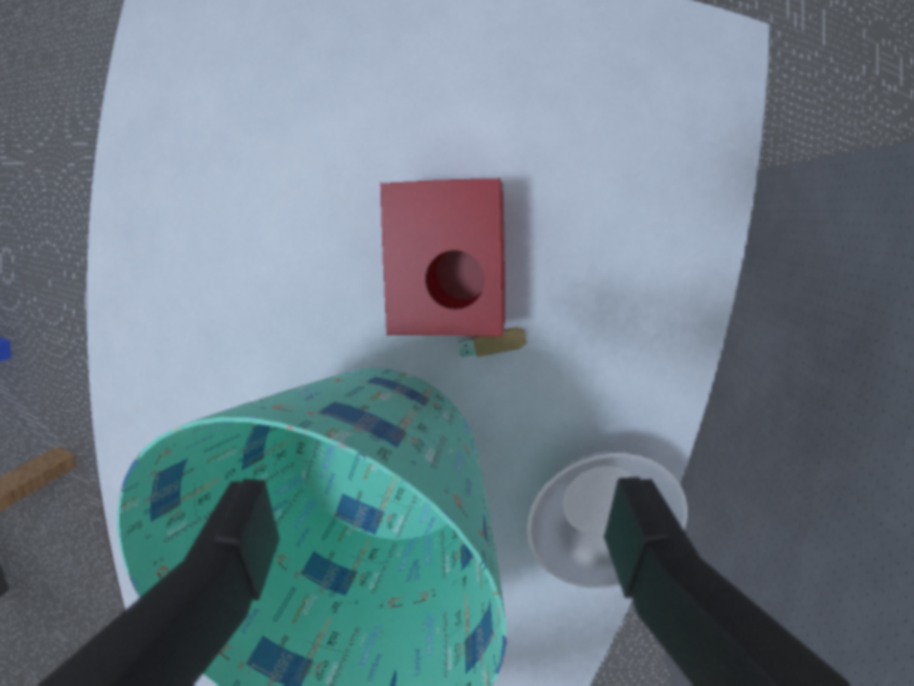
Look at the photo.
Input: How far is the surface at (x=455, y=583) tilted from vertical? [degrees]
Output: 10°
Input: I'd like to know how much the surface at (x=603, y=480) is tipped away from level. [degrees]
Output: 1°
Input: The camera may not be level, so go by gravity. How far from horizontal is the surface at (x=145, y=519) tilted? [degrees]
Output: 82°
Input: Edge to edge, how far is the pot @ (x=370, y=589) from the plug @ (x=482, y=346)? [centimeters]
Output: 3.2 cm
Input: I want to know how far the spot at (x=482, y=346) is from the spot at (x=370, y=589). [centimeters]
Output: 21.5 cm
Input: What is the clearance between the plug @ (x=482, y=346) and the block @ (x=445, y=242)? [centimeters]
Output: 0.6 cm
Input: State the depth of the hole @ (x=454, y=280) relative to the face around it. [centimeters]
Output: 4.7 cm
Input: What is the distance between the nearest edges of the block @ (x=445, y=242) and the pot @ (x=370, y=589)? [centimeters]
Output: 3.1 cm
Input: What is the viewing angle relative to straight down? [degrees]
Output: 15°
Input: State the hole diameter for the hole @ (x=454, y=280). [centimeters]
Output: 3.9 cm
